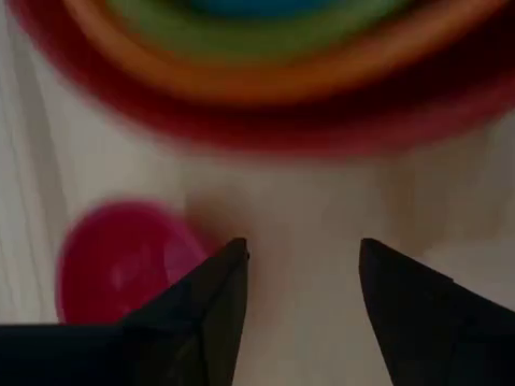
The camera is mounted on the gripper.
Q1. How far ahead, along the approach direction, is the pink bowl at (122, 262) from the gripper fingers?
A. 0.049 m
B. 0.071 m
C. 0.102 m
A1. C.

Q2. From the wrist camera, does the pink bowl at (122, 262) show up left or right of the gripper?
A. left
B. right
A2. A.

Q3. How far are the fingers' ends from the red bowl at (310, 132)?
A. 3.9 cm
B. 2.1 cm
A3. A.

